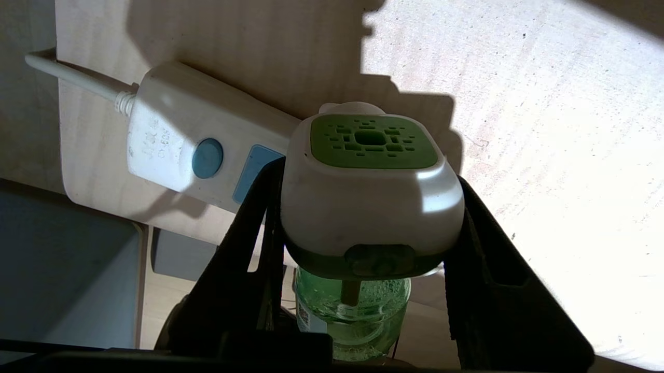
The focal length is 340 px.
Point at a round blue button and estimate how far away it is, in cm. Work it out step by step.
Location: (208, 153)
Opposite edges: (192, 158), (222, 158)
Apparent span = 222 - 192 = 30 px
Real span ~ 1.5 cm
Distance = focal length * real span / apparent span = 340 * 1.5 / 30 = 17.0 cm
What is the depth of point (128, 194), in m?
0.216
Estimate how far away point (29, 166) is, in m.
1.048
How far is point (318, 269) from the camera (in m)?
0.095
